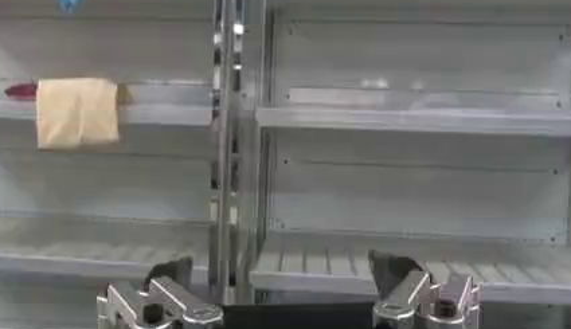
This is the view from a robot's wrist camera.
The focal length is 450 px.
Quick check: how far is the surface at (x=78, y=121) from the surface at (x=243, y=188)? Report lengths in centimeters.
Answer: ~42 cm
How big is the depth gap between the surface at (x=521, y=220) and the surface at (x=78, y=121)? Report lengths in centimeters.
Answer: ~31 cm
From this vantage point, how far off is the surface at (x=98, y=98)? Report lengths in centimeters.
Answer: ~100 cm
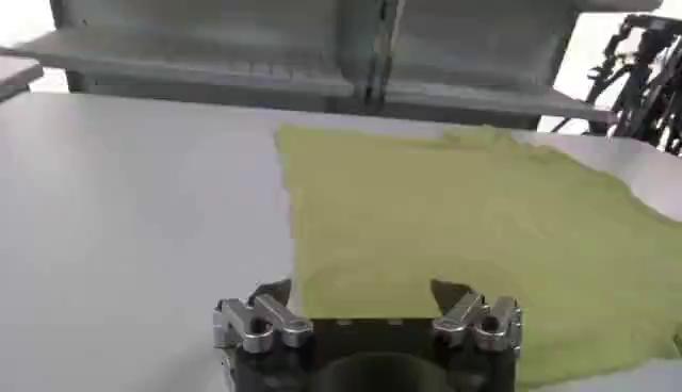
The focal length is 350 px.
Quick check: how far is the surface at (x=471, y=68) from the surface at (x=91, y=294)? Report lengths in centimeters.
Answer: ~157 cm
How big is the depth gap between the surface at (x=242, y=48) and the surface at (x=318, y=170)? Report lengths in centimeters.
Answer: ~80 cm
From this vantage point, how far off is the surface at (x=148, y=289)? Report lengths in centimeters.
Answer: ~25 cm
